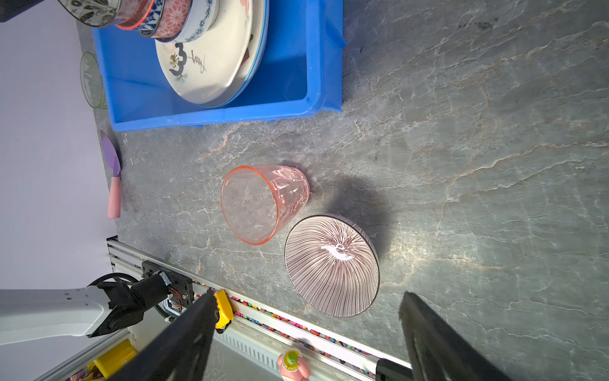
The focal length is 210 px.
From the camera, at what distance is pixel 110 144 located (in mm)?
544

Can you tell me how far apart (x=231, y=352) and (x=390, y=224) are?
44.3 cm

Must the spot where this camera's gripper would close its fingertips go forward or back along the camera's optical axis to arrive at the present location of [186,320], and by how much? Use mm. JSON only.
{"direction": "back", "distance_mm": 20}

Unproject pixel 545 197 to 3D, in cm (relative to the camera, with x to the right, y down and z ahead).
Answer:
(20.9, 1.2, 18.8)

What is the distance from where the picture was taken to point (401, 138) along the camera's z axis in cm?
23.5

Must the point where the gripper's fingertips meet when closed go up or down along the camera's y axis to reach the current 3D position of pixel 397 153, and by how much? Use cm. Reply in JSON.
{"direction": "up", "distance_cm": 8.1}

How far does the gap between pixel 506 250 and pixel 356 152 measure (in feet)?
0.567

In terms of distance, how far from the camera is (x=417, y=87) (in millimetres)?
220

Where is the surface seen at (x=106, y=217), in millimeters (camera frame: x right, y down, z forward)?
(-632, 98, 665)

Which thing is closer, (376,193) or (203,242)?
(376,193)

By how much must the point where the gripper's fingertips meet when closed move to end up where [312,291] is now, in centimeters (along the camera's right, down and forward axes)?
(0.7, 7.6, 17.2)

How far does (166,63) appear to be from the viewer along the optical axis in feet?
1.077

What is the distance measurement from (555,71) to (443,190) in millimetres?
121

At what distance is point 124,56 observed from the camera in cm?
33.6

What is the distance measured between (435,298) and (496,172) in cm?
14.4

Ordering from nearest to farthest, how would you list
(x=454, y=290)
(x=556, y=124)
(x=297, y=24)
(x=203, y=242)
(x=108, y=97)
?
1. (x=556, y=124)
2. (x=454, y=290)
3. (x=297, y=24)
4. (x=108, y=97)
5. (x=203, y=242)

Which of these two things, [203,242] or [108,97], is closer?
[108,97]

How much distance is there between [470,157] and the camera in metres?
0.208

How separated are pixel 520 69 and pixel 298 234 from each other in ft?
0.840

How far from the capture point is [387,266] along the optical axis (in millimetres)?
265

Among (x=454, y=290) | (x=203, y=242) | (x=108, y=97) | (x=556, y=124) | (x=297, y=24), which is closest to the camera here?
(x=556, y=124)

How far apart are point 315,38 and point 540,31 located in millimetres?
185

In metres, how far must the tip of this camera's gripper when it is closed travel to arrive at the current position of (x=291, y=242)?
0.170

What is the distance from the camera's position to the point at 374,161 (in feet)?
0.824

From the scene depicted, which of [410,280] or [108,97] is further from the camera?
[108,97]

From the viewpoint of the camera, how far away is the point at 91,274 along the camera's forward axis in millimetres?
660

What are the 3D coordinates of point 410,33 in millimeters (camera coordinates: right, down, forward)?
(103, -141, 214)
